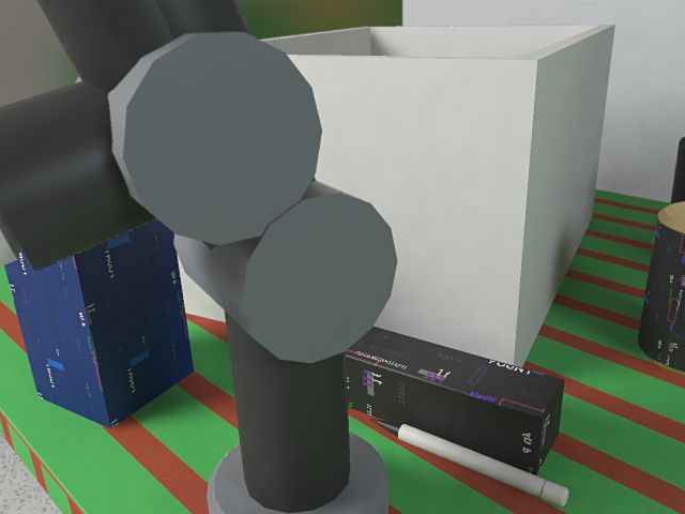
Q1. Tell me the distance from the camera to the box at [456, 396].
A. 14.6 inches B. 20.9 inches C. 10.2 inches
A1. A

Q2. Estimate the extra distance from the camera to the spot at pixel [45, 331] compared with the pen at [478, 463].
A. 0.9 inches B. 1.4 inches C. 2.1 inches D. 0.6 inches
A2. C

Q3. Is the separation between the spot at pixel [530, 112] and the camera under 7.3 inches?
A. No B. Yes
A3. A

Q4. I need to know which is nearer the camera, the spot at pixel [226, 339] or the spot at pixel [134, 111].
A. the spot at pixel [134, 111] B. the spot at pixel [226, 339]
A4. A

Q5. How far is the spot at pixel [382, 426] from the pen at [478, 463]?
A. 1.5 inches B. 0.5 inches C. 0.9 inches D. 2.6 inches
A5. D

Q6. depth from camera for the spot at pixel [529, 174]
A. 15.0 inches B. 24.6 inches
A6. A

